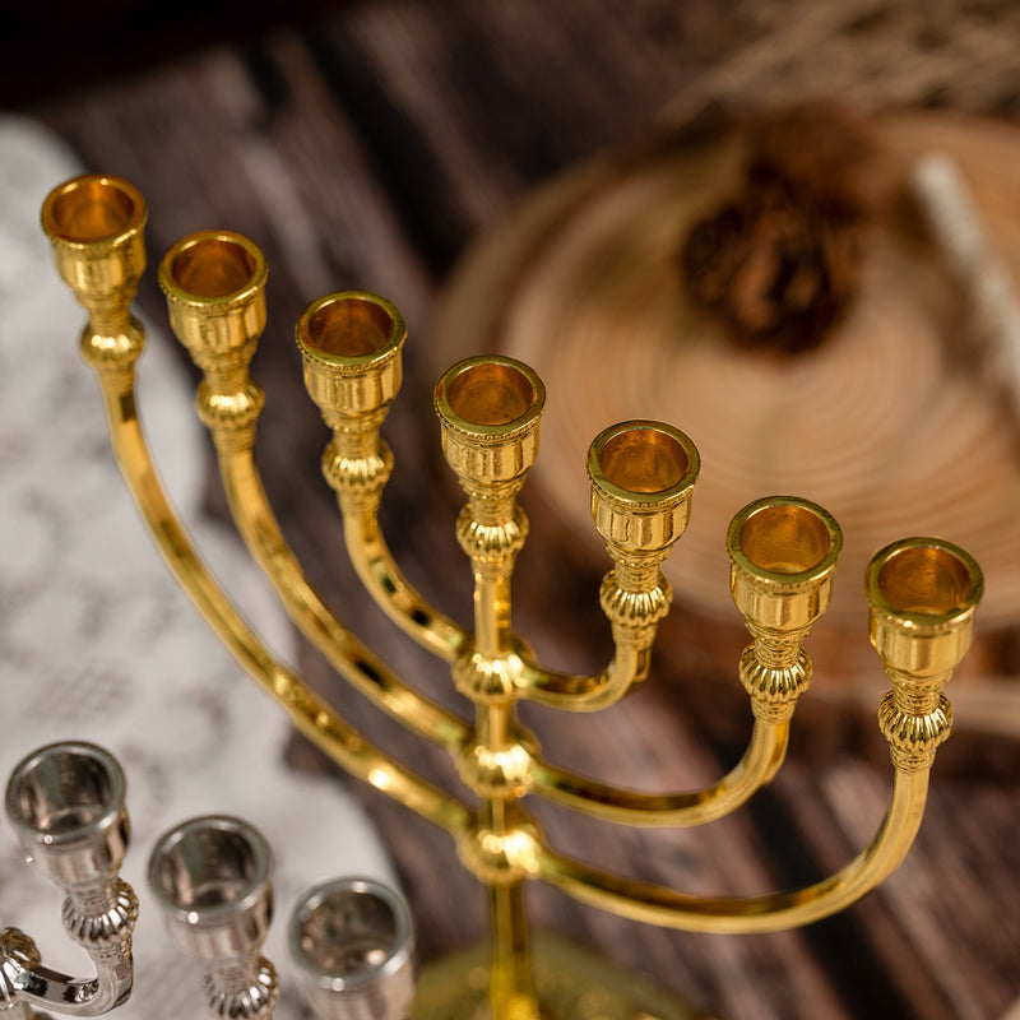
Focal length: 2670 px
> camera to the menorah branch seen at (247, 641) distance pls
Around 595 mm.
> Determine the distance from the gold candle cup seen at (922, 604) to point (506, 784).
About 129 mm apart.
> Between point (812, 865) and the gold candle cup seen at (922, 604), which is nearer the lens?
Should be the gold candle cup seen at (922, 604).
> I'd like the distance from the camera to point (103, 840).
Around 496 mm.
